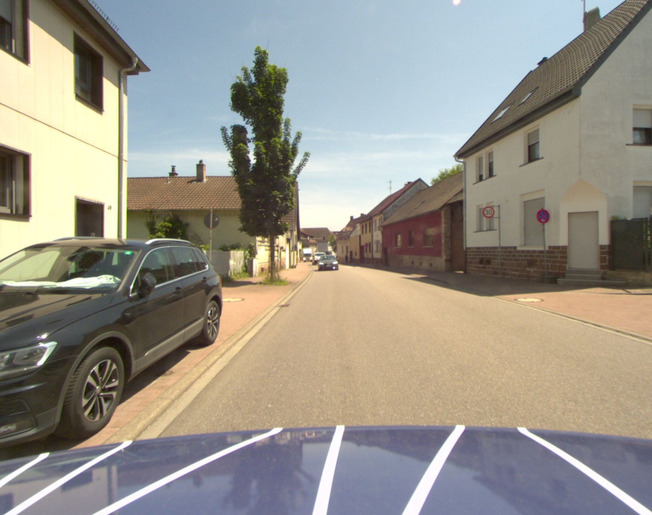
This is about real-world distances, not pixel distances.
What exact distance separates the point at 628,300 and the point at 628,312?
7.12 ft

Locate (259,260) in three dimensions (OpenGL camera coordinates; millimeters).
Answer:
(-3910, -162, -21363)

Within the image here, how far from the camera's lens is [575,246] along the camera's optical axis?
13.0 meters

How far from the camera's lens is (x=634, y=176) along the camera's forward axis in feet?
39.9

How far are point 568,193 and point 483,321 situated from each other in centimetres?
813

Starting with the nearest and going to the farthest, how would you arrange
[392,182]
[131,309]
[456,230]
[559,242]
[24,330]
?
[24,330] → [131,309] → [559,242] → [456,230] → [392,182]

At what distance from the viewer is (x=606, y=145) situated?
475 inches

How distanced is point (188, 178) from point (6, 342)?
2390cm

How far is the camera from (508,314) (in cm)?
883

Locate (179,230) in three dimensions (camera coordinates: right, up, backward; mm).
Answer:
(-8131, 1557, -20154)

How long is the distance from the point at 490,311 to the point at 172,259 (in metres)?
8.02

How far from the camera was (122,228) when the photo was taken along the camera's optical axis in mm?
9393

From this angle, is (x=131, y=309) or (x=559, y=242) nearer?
(x=131, y=309)

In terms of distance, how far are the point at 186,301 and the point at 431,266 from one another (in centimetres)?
2450

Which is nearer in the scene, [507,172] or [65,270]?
[65,270]

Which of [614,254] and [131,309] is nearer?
[131,309]

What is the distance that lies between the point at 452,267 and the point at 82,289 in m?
22.7

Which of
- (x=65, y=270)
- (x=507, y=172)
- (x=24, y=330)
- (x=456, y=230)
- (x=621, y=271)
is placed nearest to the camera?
(x=24, y=330)

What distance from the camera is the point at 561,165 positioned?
13084mm

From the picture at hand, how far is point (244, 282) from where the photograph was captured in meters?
17.3

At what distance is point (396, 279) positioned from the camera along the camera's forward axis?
20.9 m

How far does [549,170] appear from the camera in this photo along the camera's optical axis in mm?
13741

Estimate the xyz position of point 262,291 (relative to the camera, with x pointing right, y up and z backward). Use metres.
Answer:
(-2.40, -1.28, -13.79)
